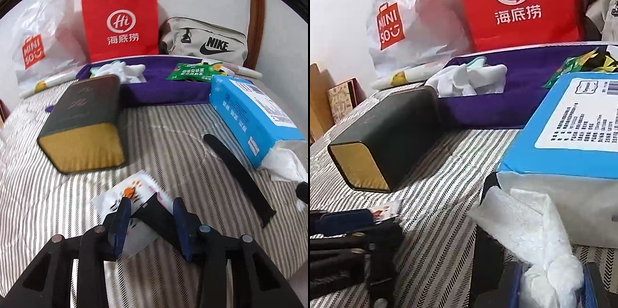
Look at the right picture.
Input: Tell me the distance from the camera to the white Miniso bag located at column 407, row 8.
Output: 55.0 cm
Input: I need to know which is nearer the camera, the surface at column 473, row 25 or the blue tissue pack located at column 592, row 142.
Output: the blue tissue pack located at column 592, row 142
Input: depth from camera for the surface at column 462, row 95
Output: 36.0 cm
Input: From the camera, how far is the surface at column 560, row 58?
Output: 43.0 cm
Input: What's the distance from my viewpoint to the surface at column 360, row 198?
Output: 29.8 cm
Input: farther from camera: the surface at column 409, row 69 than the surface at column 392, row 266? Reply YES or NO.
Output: YES
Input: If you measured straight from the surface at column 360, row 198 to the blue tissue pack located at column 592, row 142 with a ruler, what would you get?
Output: 24.7 cm
